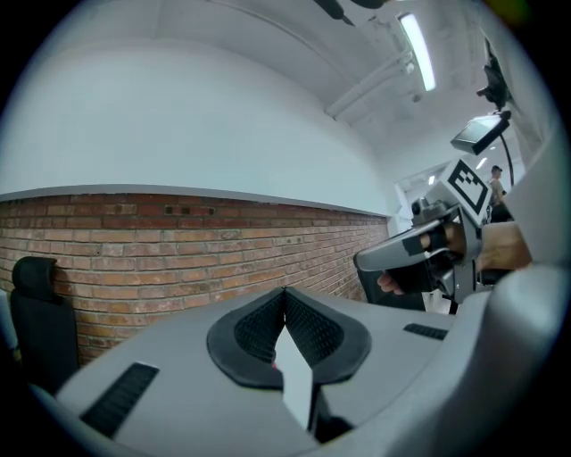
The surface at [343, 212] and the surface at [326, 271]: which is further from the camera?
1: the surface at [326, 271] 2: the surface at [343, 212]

2

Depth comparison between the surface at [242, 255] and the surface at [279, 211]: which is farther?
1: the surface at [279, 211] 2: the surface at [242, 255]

1

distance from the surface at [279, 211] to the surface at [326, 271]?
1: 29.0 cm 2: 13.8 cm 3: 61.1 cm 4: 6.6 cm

3

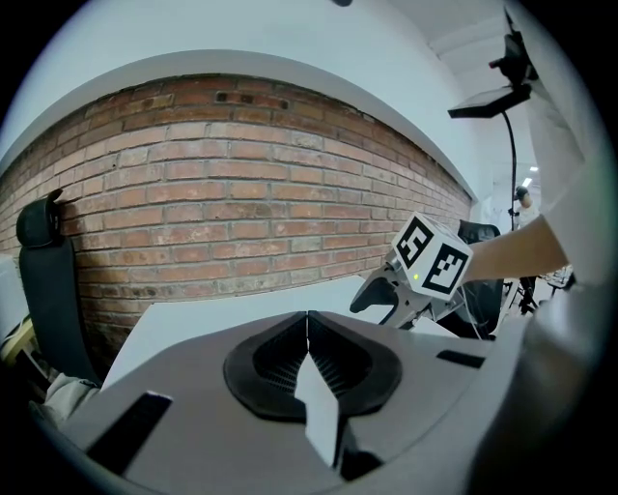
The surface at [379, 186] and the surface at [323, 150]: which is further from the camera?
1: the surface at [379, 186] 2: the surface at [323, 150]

1

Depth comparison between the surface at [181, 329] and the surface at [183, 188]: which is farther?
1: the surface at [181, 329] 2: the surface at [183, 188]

2

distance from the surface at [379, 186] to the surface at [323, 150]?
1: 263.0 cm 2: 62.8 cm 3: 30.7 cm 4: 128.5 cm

3

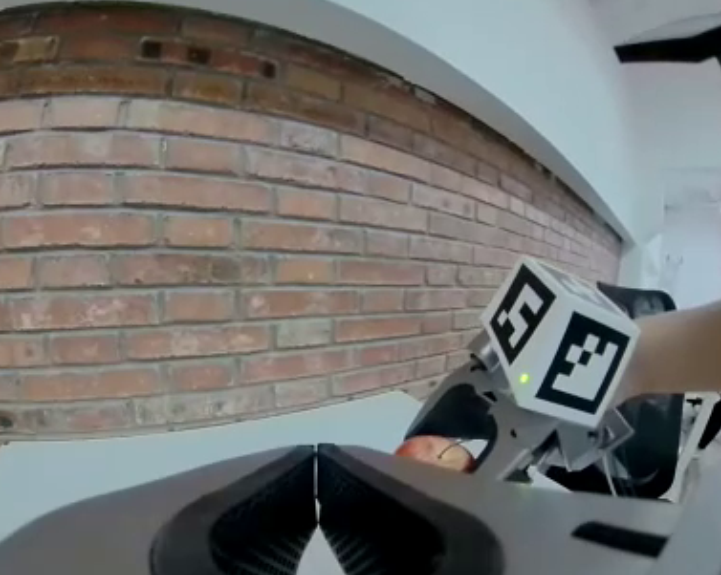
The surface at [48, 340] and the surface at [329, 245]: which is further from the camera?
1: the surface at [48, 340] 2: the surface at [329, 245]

2

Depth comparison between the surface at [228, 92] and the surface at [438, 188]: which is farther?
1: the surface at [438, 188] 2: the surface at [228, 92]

1

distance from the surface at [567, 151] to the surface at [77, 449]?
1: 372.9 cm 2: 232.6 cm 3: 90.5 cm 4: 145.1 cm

4

